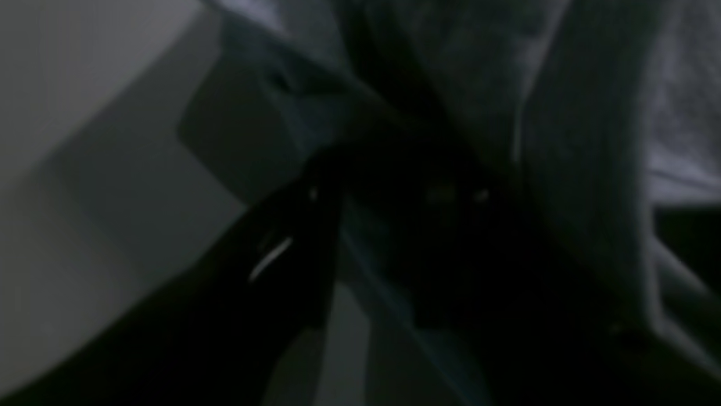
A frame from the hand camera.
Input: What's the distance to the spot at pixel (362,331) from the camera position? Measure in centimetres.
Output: 12.2 centimetres
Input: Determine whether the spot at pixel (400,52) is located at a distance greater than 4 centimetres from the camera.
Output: yes
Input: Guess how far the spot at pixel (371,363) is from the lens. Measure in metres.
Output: 0.122 metres
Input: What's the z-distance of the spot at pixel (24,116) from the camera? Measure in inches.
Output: 4.4 inches
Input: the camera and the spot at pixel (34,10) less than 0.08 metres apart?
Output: no
